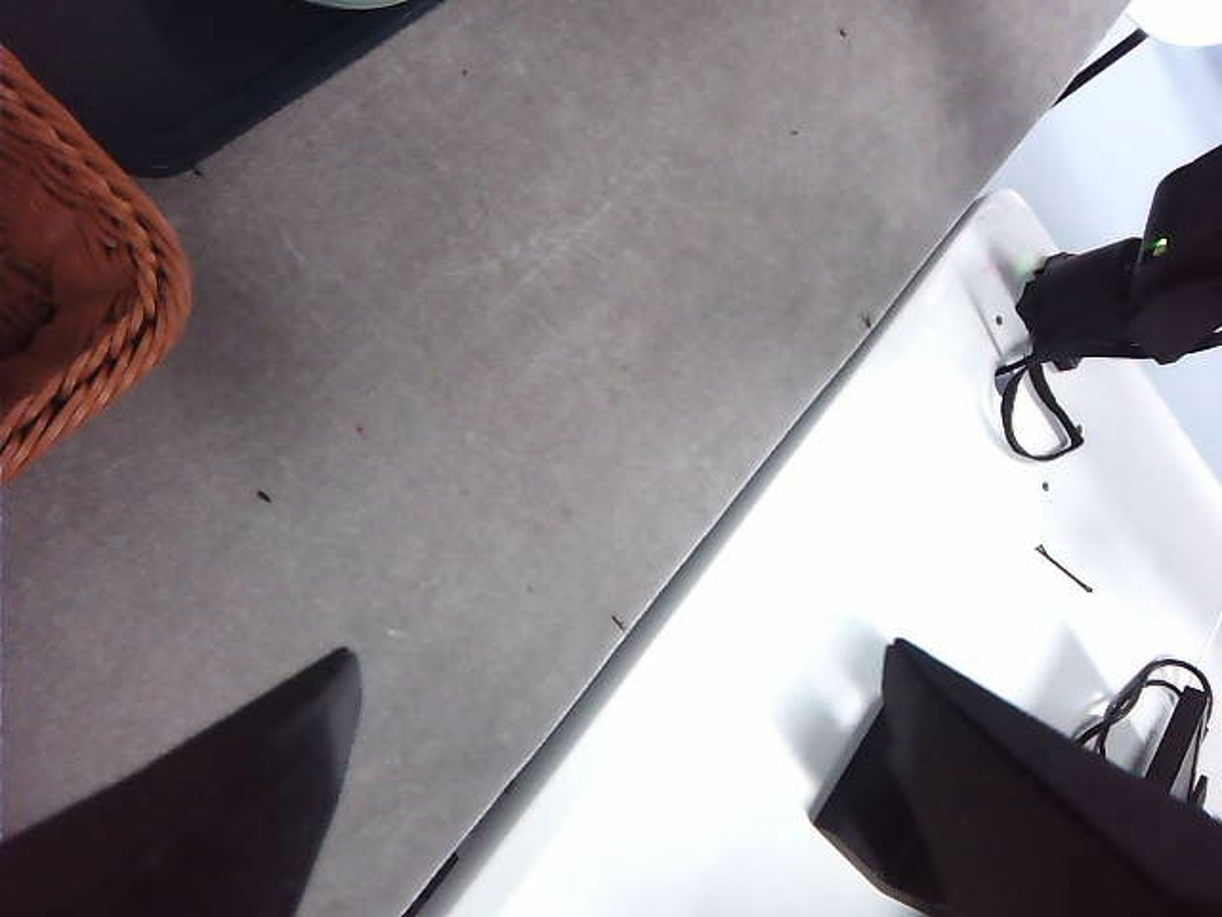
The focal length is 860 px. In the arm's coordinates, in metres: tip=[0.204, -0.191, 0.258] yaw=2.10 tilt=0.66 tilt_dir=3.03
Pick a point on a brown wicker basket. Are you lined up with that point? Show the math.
Brown wicker basket: at (96, 276)
Spot straight below the gripper: (368, 625)
Error right in the image ≈ -0.092 m
Error up in the image ≈ 0.107 m
Image right, in the arm's axes = (cos(yaw), sin(yaw)) = (cos(2.10), sin(2.10)) = (-0.505, 0.863)
Image up, in the arm's axes = (-sin(yaw), cos(yaw)) = (-0.863, -0.505)
Move = error right × image right + error up × image up = -0.092 × (-0.505, 0.863) + 0.107 × (-0.863, -0.505) = (-0.046, -0.133) m
New position = tip + move = (0.204, -0.191) + (-0.046, -0.133) = (0.158, -0.324) m
Distance to move = √((-0.046)² + (-0.133)²) = 0.141 m
Lined up (within 0.02 m)? 0.141 ≥ 0.02, so no
